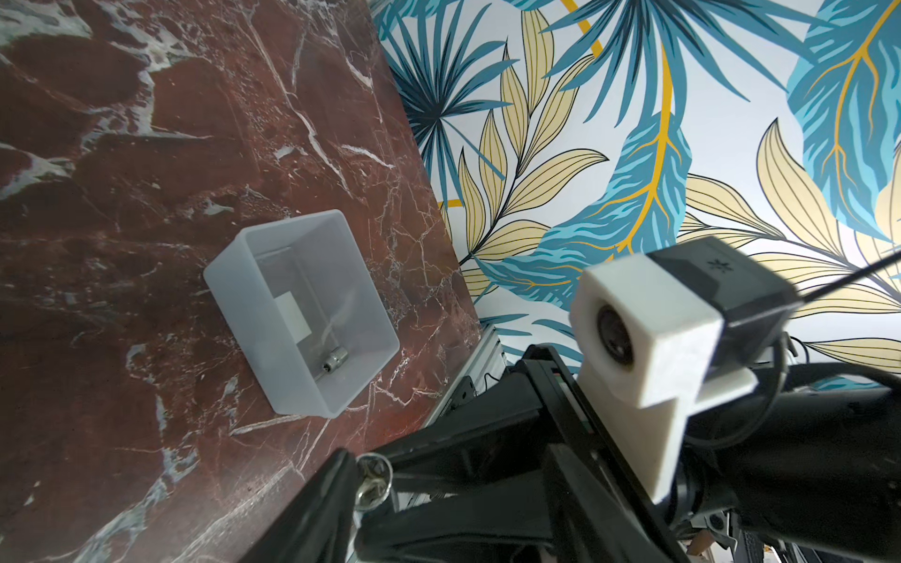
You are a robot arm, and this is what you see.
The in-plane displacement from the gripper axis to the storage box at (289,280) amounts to 160 millimeters to the left and 55 millimeters down.
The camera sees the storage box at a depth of 317 millimeters.
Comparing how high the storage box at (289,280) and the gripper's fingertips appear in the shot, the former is higher.
